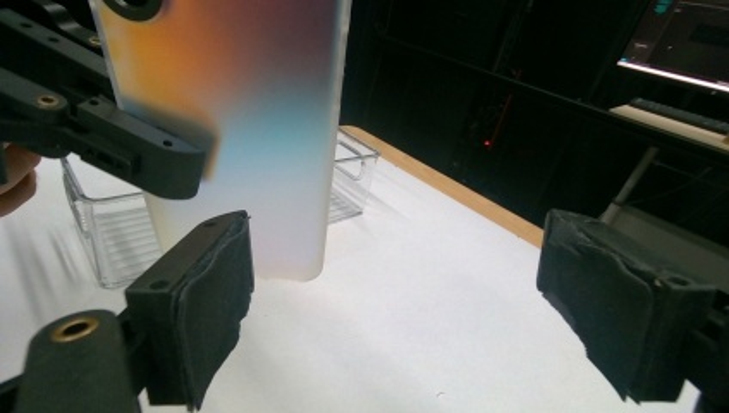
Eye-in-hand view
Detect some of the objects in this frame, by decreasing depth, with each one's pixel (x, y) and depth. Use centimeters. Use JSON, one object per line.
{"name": "computer monitor", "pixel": [686, 42], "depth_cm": 123.9}
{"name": "black keyboard", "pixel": [642, 104], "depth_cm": 121.7}
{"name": "clear plastic tray", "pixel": [355, 160], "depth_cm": 39.5}
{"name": "clear plastic tray", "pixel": [114, 226], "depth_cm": 31.0}

